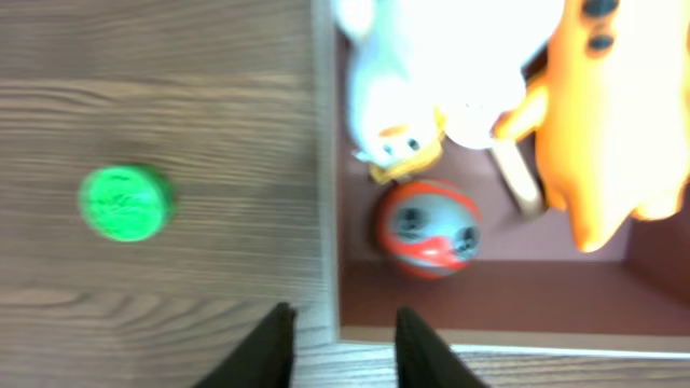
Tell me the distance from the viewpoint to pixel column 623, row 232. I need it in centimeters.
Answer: Its depth is about 22.7 centimeters.
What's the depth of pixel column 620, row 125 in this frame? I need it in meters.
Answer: About 0.158 meters.
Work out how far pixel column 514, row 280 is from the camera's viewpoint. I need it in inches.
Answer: 8.6 inches.
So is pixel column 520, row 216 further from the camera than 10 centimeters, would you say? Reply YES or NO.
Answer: YES.
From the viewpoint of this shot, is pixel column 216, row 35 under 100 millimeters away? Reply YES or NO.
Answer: NO.
